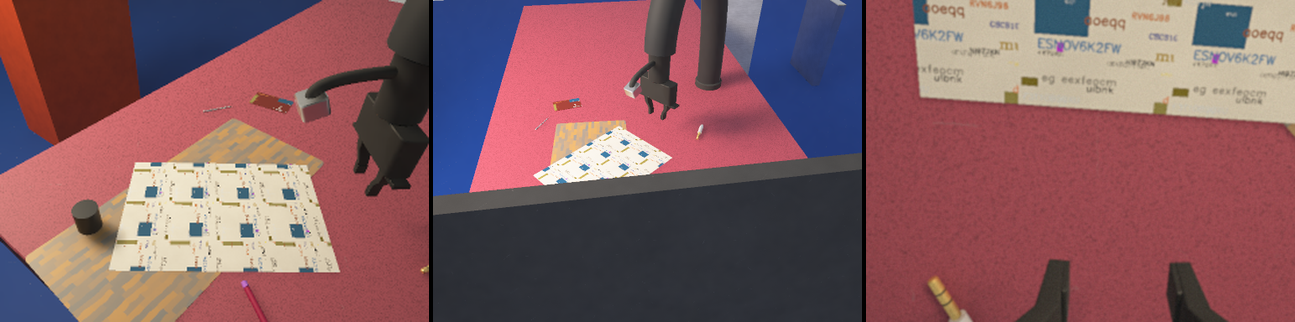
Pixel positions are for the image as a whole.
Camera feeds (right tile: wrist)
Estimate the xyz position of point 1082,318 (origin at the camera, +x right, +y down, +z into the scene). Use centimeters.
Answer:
(0.2, 9.5, 25.1)

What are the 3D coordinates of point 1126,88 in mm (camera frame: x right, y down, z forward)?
(22, -35, 190)

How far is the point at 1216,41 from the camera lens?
17.9 centimetres

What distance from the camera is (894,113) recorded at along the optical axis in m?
0.20

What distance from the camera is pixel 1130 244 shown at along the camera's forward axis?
0.747 ft

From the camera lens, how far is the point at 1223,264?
9.09 inches

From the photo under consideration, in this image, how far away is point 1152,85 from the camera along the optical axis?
189 millimetres

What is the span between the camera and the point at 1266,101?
0.623ft

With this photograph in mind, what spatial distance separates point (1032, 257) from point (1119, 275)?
5.2cm

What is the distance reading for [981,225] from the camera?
0.23 m

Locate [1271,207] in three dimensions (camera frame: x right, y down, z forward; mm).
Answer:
(103, 25, 215)

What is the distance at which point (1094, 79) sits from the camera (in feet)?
0.62

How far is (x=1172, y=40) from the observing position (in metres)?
0.18
